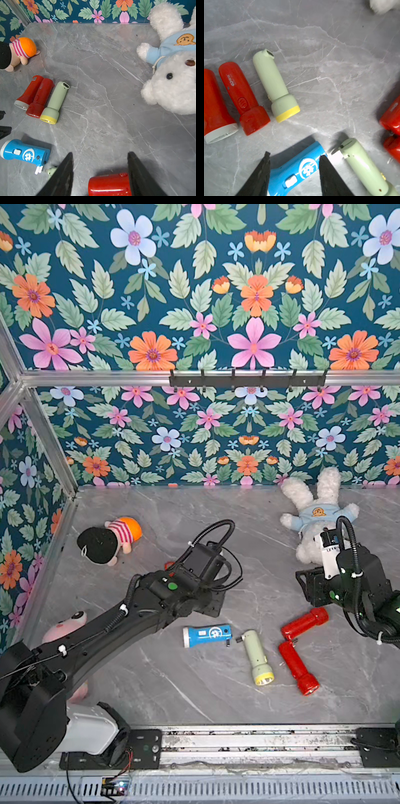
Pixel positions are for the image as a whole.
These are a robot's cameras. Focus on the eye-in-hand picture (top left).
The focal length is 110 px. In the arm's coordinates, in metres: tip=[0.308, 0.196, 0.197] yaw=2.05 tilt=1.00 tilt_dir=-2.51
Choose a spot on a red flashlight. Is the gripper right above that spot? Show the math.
Red flashlight: at (108, 185)
Going straight down, the gripper lands at: (117, 161)
Offset right in the image ≈ -0.015 m
Offset up in the image ≈ -0.038 m
Image right, in the arm's axes = (cos(yaw), sin(yaw)) = (cos(2.05), sin(2.05)) = (-0.461, 0.887)
Image up, in the arm's axes = (-sin(yaw), cos(yaw)) = (-0.887, -0.461)
Move = offset right × image right + offset up × image up = -0.015 × (-0.461, 0.887) + (-0.038) × (-0.887, -0.461) = (0.041, 0.004) m
New position = tip + move = (0.308, 0.196) + (0.041, 0.004) = (0.349, 0.200) m
Length of the move = √(0.041² + 0.004²) = 0.041 m
Lined up (within 0.02 m)? 0.041 ≥ 0.02, so no
